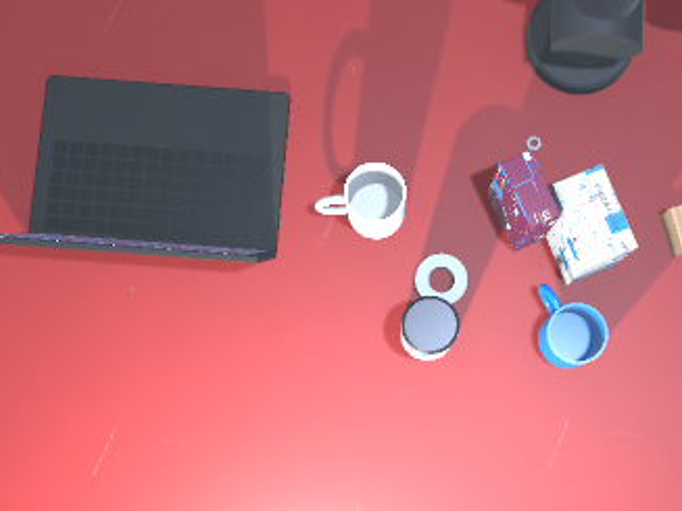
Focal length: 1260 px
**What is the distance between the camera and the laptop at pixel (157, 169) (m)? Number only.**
1.55

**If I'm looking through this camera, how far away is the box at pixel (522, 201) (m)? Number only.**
1.36

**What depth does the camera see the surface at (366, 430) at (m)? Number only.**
1.51

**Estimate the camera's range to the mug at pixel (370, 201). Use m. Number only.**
1.54

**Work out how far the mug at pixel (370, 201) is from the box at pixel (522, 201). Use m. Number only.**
0.24

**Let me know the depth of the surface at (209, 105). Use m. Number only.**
1.56

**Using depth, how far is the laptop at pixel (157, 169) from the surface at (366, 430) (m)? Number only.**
0.41

